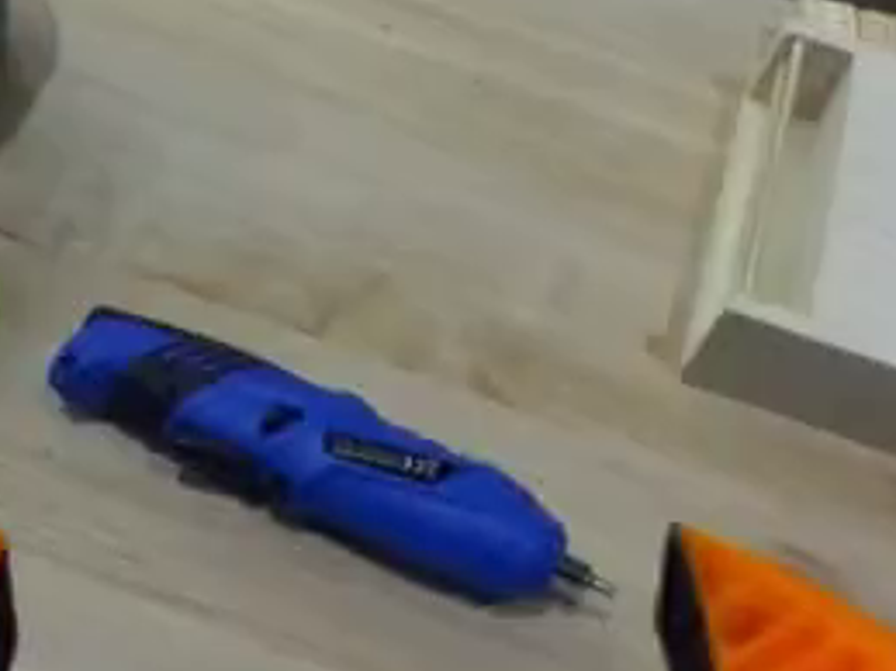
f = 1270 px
max dimension of the screwdriver at <313, 458> ... 8.8 inches
measured depth of the screwdriver at <313, 458> ... 18.1 inches
the screwdriver at <313, 458> physical width ... 2.0 inches
